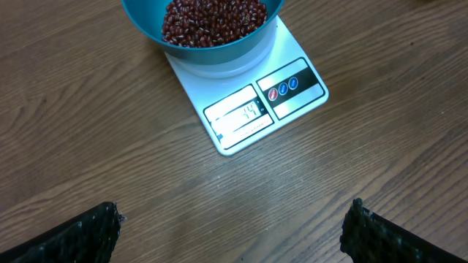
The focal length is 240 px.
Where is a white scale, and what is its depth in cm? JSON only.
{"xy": [251, 93], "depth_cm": 28.4}
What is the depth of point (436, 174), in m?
0.273
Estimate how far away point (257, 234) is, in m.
0.265
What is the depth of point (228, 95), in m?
0.284
